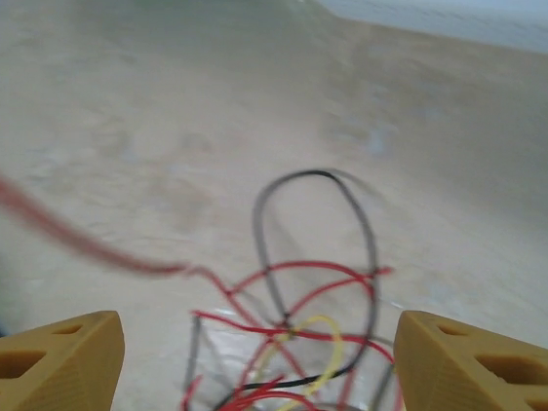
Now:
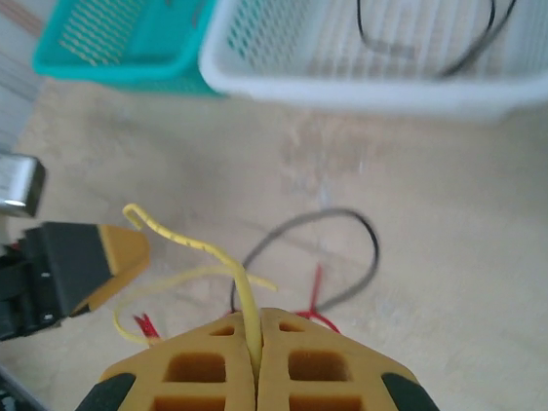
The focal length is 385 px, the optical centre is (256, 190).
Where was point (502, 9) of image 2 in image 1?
out of view
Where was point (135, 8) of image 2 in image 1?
out of view
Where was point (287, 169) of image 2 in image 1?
[331, 103]
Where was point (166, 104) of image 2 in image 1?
out of view
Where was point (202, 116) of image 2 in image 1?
[224, 19]
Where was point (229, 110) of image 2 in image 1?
[261, 16]
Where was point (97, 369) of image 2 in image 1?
[78, 311]
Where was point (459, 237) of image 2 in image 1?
out of view
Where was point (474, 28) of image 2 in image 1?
out of view
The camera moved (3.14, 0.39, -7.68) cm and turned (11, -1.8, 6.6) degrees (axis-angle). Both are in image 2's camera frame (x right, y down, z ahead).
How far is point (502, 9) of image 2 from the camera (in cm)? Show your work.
In image 1: out of view, so can't triangulate
Estimated depth ≈ 31.6 cm
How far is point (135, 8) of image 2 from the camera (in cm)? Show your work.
In image 1: out of view, so can't triangulate
Estimated depth ≈ 54.0 cm
